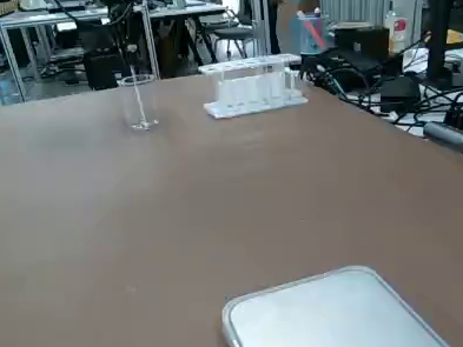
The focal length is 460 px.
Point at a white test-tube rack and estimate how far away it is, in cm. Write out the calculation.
Location: (260, 89)
Endpoints: (248, 59), (257, 112)
Apparent span = sqrt((257 - 248)**2 + (112 - 59)**2) = 54 px
Real span ~ 11.6 cm
Distance = focal length * real span / apparent span = 460 * 11.6 / 54 = 98.8 cm
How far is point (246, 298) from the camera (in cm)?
38.6
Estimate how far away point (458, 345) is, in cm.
37.2
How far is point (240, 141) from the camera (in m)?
0.843
